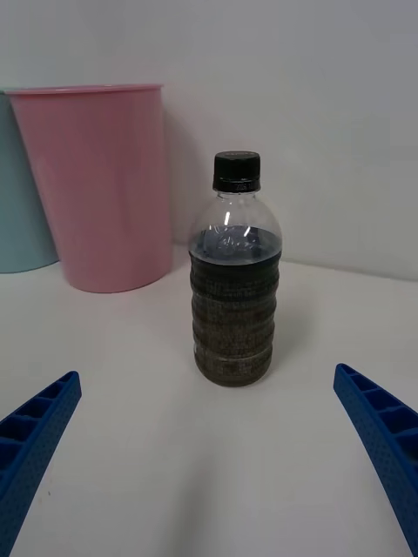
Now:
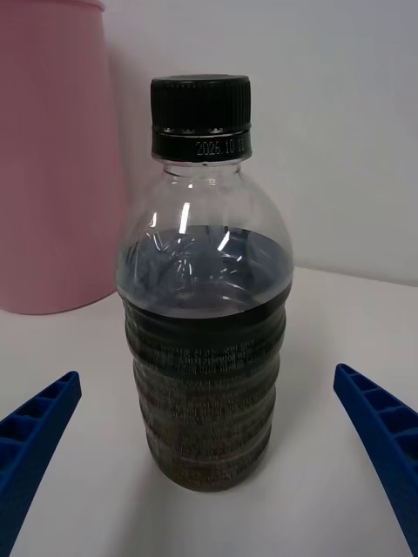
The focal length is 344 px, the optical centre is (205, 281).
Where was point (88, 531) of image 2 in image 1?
[163, 402]
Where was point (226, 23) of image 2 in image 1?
[242, 92]
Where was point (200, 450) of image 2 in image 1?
[231, 350]
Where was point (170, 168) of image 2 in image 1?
[221, 194]
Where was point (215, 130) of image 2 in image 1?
[244, 178]
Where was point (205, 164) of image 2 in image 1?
[239, 193]
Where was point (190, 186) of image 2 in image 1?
[230, 203]
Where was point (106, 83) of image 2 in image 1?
[161, 134]
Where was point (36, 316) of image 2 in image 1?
[105, 294]
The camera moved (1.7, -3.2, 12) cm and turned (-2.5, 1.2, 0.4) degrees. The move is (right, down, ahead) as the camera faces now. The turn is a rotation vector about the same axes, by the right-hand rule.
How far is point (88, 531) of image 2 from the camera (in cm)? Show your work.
In image 1: (163, 402)
Lens distortion: too large to triangulate
Depth by eye ≈ 16.0 cm
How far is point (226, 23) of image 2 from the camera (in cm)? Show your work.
In image 1: (242, 92)
Lens distortion: too large to triangulate
Depth by eye ≈ 27.1 cm
